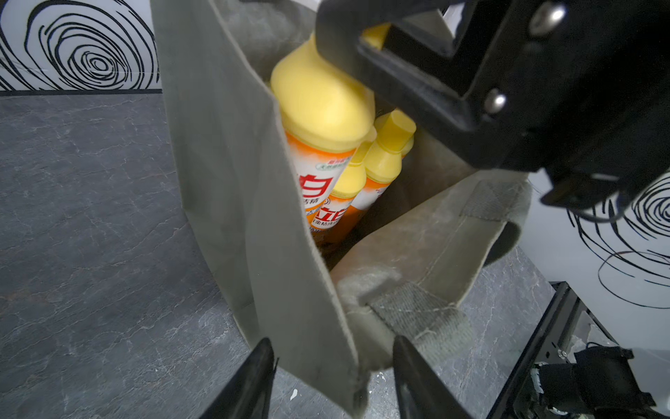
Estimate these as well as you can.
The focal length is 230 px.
Prompt: What planar nudge makes the fingers point straight at the bag at (x=443, y=223)?
A: left by 8.4 centimeters; up by 0.1 centimeters B: right by 8.4 centimeters; up by 0.1 centimeters
Response: B

Prompt: How far must you still advance to be level with the bag at (x=443, y=223)?
A: 38.3 centimeters B: 4.5 centimeters C: 18.8 centimeters D: 9.2 centimeters
Response: D

